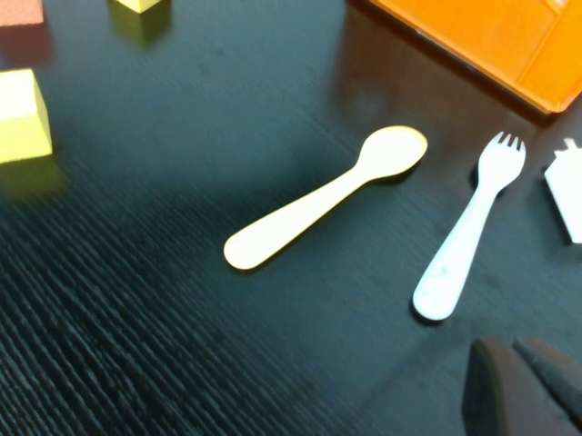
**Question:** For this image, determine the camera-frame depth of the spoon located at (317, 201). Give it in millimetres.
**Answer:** 331 mm

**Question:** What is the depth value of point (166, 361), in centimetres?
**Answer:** 27.2 cm

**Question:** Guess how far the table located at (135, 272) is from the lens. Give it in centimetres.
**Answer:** 29.5 cm

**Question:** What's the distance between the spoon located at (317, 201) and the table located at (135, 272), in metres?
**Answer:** 0.113 m

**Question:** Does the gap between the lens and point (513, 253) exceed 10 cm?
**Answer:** yes

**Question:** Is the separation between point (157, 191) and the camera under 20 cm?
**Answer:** no

